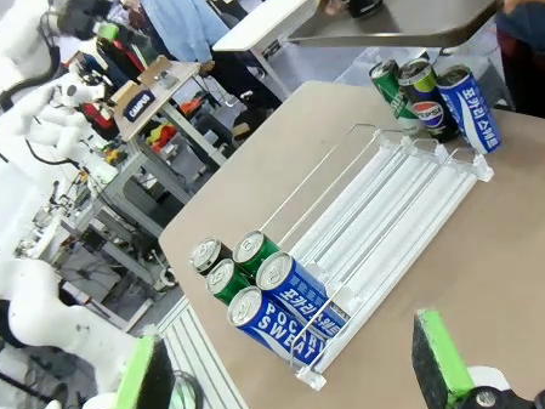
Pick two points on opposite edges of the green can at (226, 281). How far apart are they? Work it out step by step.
Actual size ≈ 4.7 cm
Edge pixels: (213, 294), (239, 269)
Apparent size = √((239 − 213)² + (294 − 269)²) = 36 px
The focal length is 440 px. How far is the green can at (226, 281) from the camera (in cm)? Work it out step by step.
Depth = focal length × actual size / apparent size = 440 × 4.7 / 36 = 57.4 cm
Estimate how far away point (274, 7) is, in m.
2.167
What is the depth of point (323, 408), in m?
0.515
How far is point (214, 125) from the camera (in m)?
3.225
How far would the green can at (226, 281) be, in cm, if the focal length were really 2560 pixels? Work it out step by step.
Depth = focal length × actual size / apparent size = 2560 × 4.7 / 36 = 334.2 cm
